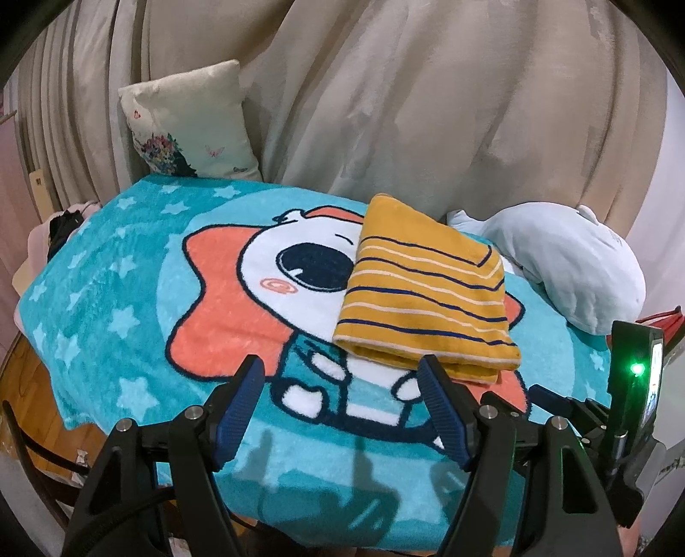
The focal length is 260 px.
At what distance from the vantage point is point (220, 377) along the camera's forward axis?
0.233m

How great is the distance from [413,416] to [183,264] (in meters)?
0.353

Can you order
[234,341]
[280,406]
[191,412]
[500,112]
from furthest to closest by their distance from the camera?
[500,112] → [234,341] → [280,406] → [191,412]

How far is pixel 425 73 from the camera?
1.036ft

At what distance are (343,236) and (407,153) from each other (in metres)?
0.212

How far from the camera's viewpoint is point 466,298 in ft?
0.968

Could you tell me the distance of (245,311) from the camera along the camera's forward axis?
0.966 feet

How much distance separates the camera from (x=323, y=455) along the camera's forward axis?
0.202 m

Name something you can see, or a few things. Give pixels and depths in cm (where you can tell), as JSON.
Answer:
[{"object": "pale blue plush toy", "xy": [570, 274]}, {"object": "teal cartoon blanket", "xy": [129, 300], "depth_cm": 27.0}, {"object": "mustard-yellow garment", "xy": [422, 294], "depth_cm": 28.6}, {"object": "cream floral cushion", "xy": [189, 129], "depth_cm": 36.5}]

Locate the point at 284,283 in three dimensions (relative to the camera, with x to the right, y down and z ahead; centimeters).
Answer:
(-7.3, -0.7, 32.9)

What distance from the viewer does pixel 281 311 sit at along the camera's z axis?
0.301 meters

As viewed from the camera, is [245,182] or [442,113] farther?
[245,182]

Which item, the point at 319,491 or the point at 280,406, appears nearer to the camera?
the point at 319,491

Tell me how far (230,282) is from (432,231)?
289mm

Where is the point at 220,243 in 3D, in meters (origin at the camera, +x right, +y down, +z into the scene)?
(-0.184, -0.070, 0.368)

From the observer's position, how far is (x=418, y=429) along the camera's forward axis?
0.751 feet

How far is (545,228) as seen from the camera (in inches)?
14.14

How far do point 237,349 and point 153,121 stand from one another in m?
0.492
